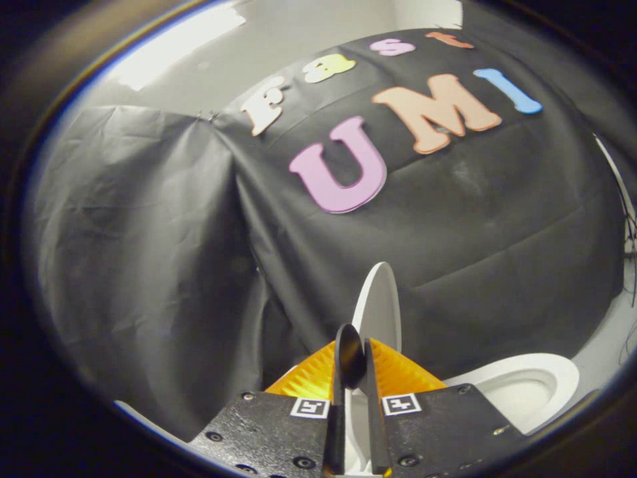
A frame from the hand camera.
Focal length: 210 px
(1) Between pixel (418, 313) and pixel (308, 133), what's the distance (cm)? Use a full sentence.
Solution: The direct distance between pixel (418, 313) and pixel (308, 133) works out to 79.7 centimetres.
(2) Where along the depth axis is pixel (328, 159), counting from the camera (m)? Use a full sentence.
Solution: Measured from the camera, pixel (328, 159) is 0.669 metres away.
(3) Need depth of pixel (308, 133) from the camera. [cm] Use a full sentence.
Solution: The depth of pixel (308, 133) is 70.0 centimetres.
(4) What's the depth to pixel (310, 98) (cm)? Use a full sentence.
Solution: Pixel (310, 98) appears at a camera distance of 69.2 centimetres.
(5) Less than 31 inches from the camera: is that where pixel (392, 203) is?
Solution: yes
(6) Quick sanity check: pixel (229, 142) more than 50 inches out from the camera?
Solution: no
